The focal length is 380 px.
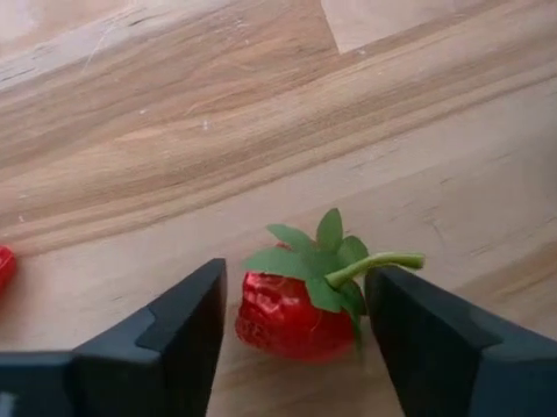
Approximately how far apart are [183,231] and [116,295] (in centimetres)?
2.9

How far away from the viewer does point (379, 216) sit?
0.11 metres

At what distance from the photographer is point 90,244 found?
4.71 inches

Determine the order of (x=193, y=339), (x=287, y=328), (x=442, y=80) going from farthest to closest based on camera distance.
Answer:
(x=442, y=80)
(x=287, y=328)
(x=193, y=339)

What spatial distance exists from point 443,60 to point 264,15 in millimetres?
58

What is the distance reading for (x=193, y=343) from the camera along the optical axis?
0.07 metres

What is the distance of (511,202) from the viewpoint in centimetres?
11.1

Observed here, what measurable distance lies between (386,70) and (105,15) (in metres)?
0.10

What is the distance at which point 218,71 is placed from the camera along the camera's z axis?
0.402 ft

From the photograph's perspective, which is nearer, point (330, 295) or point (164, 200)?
point (330, 295)

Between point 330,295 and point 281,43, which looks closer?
point 330,295

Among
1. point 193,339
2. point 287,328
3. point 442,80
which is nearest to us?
point 193,339

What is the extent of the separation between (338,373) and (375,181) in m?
0.06

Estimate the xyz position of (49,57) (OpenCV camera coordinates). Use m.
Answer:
(-0.080, -0.053, 0.128)

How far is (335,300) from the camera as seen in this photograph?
0.10 metres

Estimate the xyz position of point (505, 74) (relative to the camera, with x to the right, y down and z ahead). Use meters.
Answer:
(0.068, -0.040, 0.115)

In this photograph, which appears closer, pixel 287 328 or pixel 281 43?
pixel 287 328

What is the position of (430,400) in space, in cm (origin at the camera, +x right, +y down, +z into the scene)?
(2.9, 3.7, 7.3)

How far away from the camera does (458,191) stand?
113 millimetres

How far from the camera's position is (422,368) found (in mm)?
76

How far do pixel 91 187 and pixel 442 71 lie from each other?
0.12m

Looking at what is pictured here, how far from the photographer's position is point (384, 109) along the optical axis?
4.60 inches

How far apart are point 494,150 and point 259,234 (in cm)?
7.4
